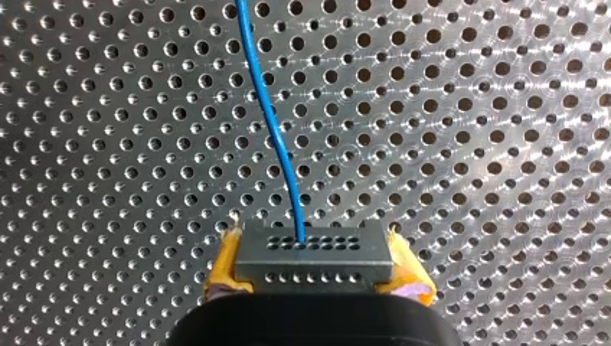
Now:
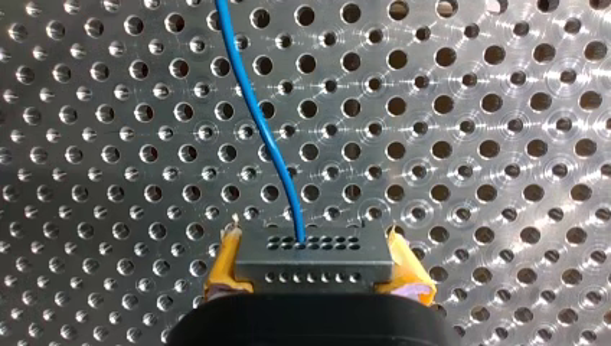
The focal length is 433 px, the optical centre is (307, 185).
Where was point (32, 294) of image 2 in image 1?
[89, 224]
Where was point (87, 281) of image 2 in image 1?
[133, 212]
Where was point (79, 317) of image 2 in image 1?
[127, 240]
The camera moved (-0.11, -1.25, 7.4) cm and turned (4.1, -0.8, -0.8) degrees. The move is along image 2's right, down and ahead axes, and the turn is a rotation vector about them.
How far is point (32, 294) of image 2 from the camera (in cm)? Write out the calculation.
Same point in image 1: (89, 224)
Lens distortion: small
With the camera's turn undone = (89, 224) rotated by (-4.1, 0.8, 0.8) degrees = (94, 252)
Disparity in x = 94 − 32 = 62 px
Pixels from centre = 94 − 307 = -213 px
Depth = (focal length × move right − pixels from centre × move ahead) ÷ disparity = (433 × (-0.11) − (-213) × 7.4) ÷ 62 = (-47.63 − (-1576.2)) ÷ 62 = 1528.57 ÷ 62 = 24.7 cm
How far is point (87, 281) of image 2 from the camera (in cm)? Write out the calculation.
Same point in image 1: (133, 212)
Lens distortion: small
With the camera's turn undone = (133, 212) rotated by (-4.1, 0.8, 0.8) degrees = (138, 241)
Disparity in x = 138 − 87 = 51 px
Pixels from centre = 138 − 307 = -169 px
Depth = (focal length × move right − pixels from centre × move ahead) ÷ disparity = (433 × (-0.11) − (-169) × 7.4) ÷ 51 = (-47.63 − (-1250.6)) ÷ 51 = 1202.97 ÷ 51 = 23.6 cm
